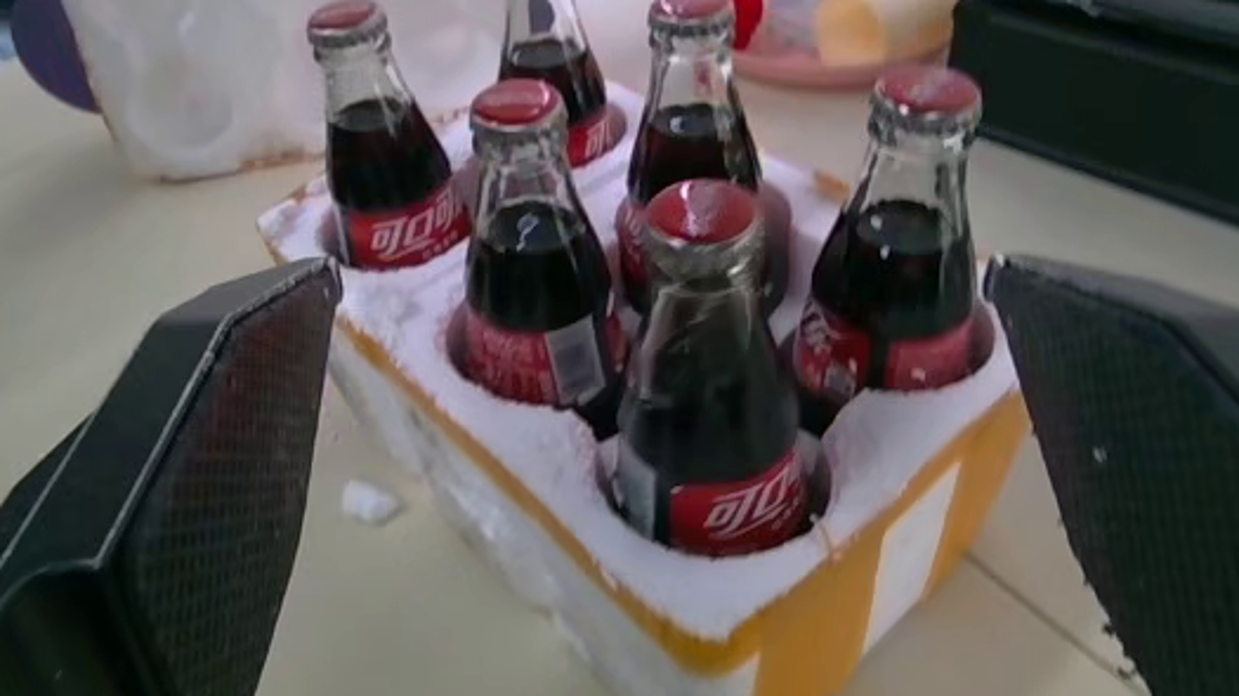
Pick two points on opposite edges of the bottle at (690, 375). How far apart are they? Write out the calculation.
True span ≈ 9.4 cm
Edges: (658, 195), (723, 553)
Span in the image = sqrt((723 - 658)^2 + (553 - 195)^2) = 364 px
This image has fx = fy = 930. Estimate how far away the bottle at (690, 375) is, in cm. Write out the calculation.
Distance from the camera = focal length * true span / span in the image = 930 * 9.4 / 364 = 24.0 cm
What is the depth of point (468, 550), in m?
0.35
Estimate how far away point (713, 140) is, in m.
0.32
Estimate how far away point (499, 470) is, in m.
0.27
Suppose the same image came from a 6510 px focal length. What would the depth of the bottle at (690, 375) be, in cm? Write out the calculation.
Distance from the camera = focal length * true span / span in the image = 6510 * 9.4 / 364 = 168.1 cm
